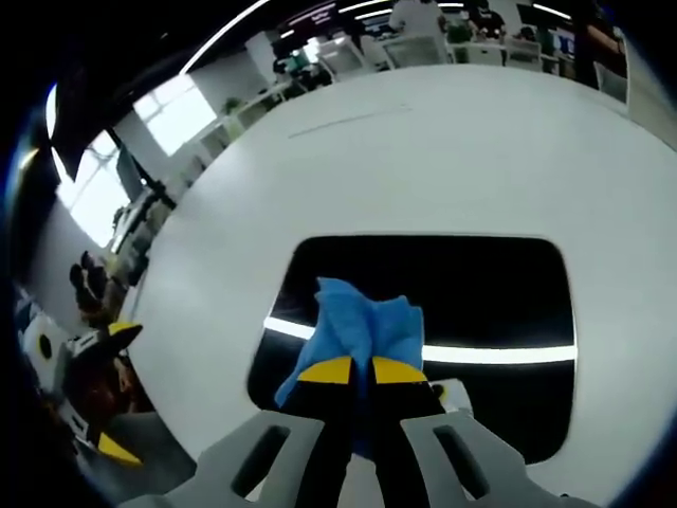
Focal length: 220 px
- If I'm looking through this camera, how far away is the spot at pixel [474, 122] in cm? Number only.
= 25.0
- Identify whichever of the spot at pixel [388, 130] and the spot at pixel [421, 150] lies farther from the camera.
= spot at pixel [388, 130]
- Does the spot at pixel [368, 145] or the spot at pixel [367, 338] sit farther from the camera?
= spot at pixel [368, 145]
- Is it more than 5 cm from the camera to the spot at pixel [362, 356]?
= Yes.
- Quick one: depth of the spot at pixel [407, 176] in cm? Number only.
= 22.2
